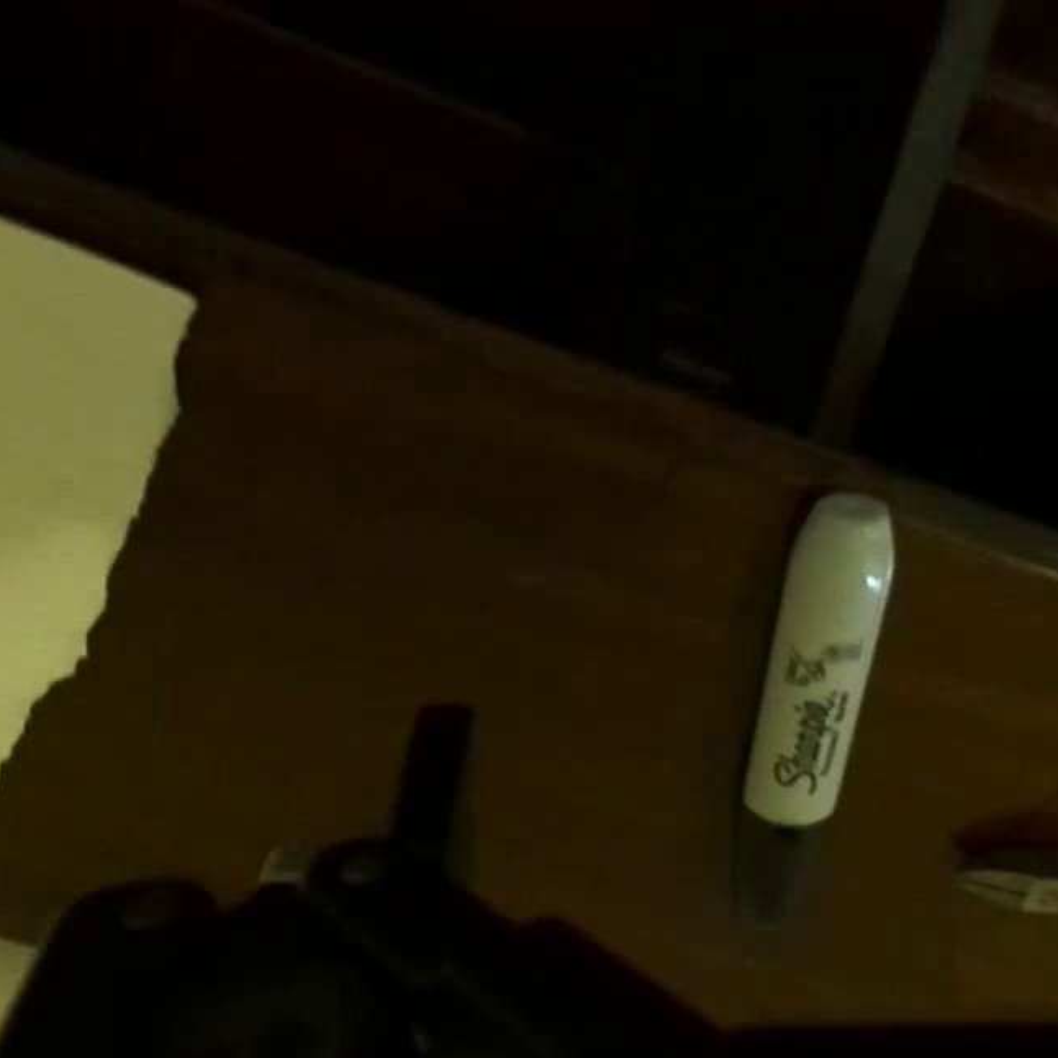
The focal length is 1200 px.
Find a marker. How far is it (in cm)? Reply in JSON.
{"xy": [837, 583], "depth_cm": 23.1}
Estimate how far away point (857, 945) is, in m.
0.33
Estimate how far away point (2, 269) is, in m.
0.21
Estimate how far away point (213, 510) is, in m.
0.25
